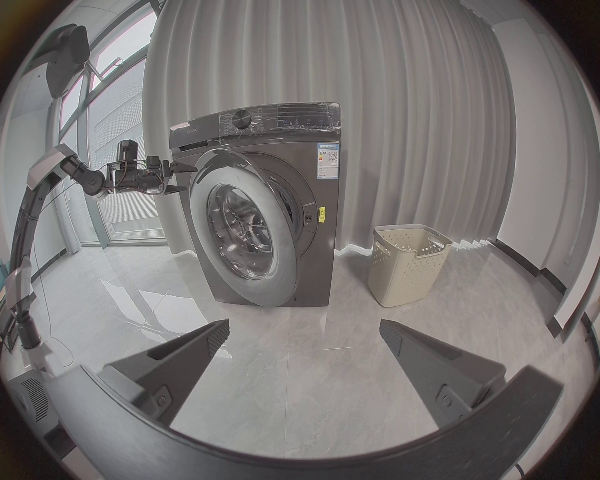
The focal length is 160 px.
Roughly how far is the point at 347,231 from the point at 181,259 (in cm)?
137.5

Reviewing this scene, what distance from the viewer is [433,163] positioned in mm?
915

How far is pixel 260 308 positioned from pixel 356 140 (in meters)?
1.130

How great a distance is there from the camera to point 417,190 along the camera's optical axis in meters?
1.015

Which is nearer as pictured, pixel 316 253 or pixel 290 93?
pixel 316 253

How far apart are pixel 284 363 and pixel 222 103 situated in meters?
1.375

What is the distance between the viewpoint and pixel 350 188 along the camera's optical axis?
103.6 centimetres

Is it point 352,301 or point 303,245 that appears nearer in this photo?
point 303,245

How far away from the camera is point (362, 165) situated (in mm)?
1003

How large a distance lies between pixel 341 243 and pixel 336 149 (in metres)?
0.844

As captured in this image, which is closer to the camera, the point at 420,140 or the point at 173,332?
the point at 173,332

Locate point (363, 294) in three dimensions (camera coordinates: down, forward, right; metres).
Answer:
(0.300, 0.828, 0.345)

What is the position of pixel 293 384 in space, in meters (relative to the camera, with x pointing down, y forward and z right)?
(0.504, 0.448, -0.025)

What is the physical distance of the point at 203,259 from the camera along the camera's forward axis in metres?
0.645

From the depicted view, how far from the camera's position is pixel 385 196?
105.8 cm

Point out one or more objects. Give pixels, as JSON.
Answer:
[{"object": "door", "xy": [244, 234]}]

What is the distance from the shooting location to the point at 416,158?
0.927m

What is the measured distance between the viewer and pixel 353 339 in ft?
1.975
